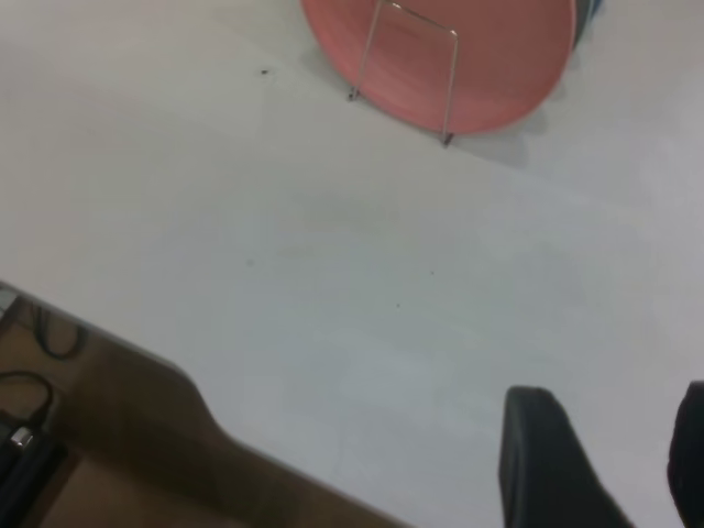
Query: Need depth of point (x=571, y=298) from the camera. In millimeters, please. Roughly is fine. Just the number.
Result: 466
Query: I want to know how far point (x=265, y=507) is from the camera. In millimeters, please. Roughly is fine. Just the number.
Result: 1256
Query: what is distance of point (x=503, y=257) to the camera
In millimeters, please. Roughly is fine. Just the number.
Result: 477
